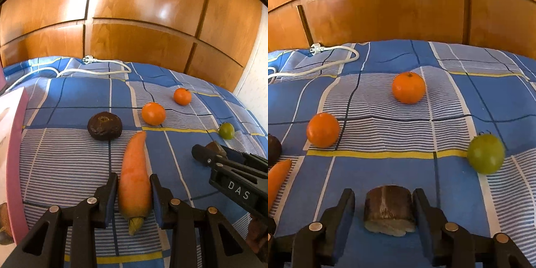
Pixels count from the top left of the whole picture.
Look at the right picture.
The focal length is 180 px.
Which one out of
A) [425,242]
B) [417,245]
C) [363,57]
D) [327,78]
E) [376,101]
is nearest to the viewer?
[425,242]

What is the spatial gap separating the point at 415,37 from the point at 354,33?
147mm

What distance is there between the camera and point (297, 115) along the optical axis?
0.652ft

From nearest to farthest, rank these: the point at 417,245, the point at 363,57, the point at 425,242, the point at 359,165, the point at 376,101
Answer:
the point at 425,242 → the point at 417,245 → the point at 359,165 → the point at 376,101 → the point at 363,57

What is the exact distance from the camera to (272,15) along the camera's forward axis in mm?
290

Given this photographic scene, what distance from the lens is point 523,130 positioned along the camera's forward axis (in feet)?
0.55

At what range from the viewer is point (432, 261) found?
0.06 meters

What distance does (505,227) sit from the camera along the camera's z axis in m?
0.10

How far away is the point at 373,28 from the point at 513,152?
1.253ft

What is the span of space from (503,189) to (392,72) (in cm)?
21.7

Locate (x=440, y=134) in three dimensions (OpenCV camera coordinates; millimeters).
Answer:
(38, 0, 172)

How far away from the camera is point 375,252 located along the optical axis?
97 millimetres

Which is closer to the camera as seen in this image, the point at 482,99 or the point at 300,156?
the point at 300,156

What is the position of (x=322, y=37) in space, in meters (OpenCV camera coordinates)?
(-0.193, -0.249, 0.366)

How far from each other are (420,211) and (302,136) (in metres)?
0.15

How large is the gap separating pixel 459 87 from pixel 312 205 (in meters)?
0.22

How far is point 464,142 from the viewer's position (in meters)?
0.16

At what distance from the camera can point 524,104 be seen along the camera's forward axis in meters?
0.20

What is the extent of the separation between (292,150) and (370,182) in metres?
0.10

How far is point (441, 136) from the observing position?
0.17 m

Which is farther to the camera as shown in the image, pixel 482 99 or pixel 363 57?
pixel 363 57

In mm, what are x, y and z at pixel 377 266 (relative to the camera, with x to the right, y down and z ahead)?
(-13, 85, 89)
